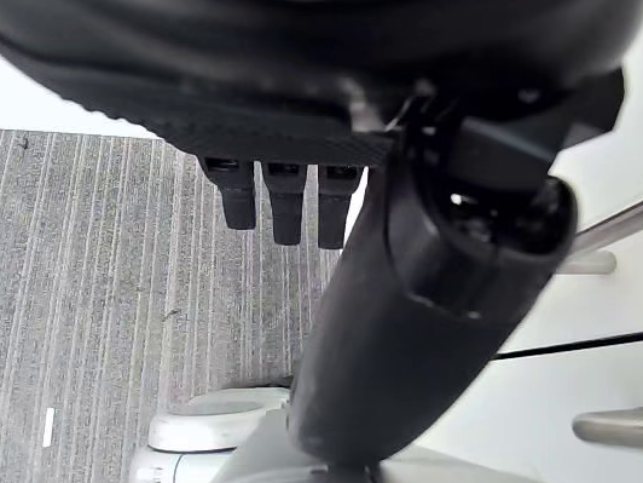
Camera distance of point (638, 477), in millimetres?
137
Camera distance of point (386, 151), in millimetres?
66
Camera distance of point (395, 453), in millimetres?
94
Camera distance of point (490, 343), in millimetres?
62
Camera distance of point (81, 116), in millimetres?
717
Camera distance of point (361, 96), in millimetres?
52
